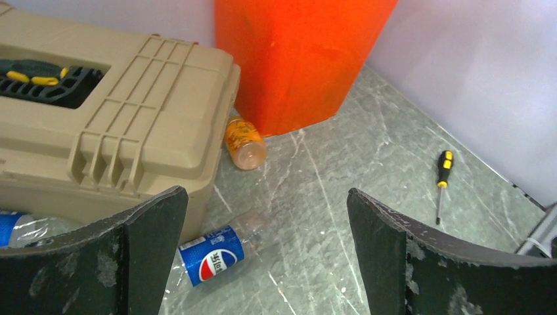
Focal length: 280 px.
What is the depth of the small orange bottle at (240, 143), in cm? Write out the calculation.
Physical span: about 6.1 cm
Opposite edges: (228, 150), (259, 134)
Span in the image = sqrt((259 - 228)^2 + (150 - 134)^2) = 35 px
Depth = focal length * physical span / span in the image = 280 * 6.1 / 35 = 48.8 cm
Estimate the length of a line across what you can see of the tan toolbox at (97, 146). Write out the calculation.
Physical span: about 25.6 cm
Opposite edges: (82, 222), (121, 31)
Span in the image = sqrt((121 - 82)^2 + (222 - 31)^2) = 195 px
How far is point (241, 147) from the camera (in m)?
0.485
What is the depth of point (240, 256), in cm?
38.9
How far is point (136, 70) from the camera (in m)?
0.326
